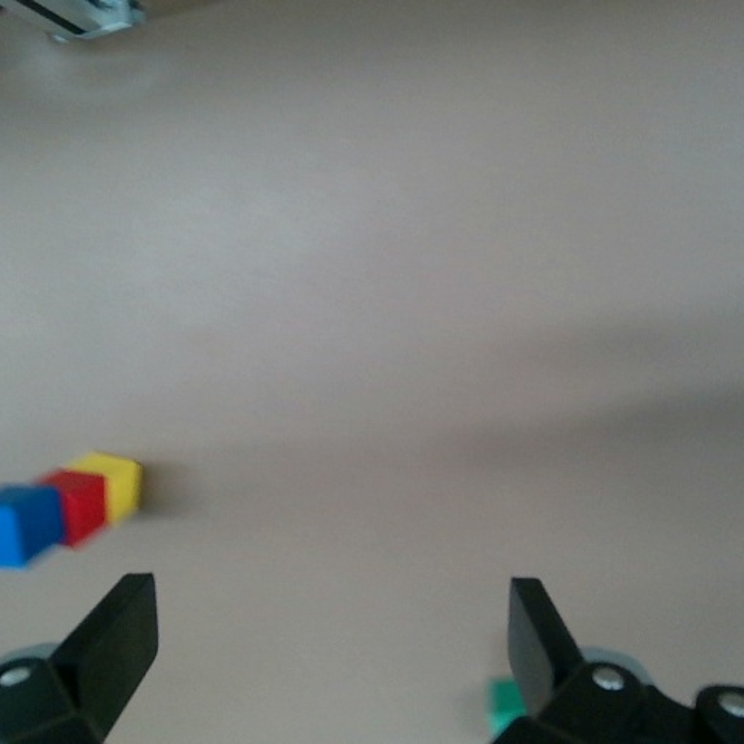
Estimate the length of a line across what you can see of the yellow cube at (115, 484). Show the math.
Physical size ≈ 7.1 cm
Endpoints: (91, 453), (135, 509)
Apparent size = √((135 - 91)² + (509 - 453)²) = 71 px
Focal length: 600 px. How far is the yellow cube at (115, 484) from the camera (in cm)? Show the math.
Distance from the camera = focal length × physical size / apparent size = 600 × 7.1 / 71 = 60.0 cm
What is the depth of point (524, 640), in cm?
13.2
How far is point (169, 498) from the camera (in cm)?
58.5
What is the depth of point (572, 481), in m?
0.52
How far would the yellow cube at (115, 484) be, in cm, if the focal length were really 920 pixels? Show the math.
Distance from the camera = focal length × physical size / apparent size = 920 × 7.1 / 71 = 92.0 cm
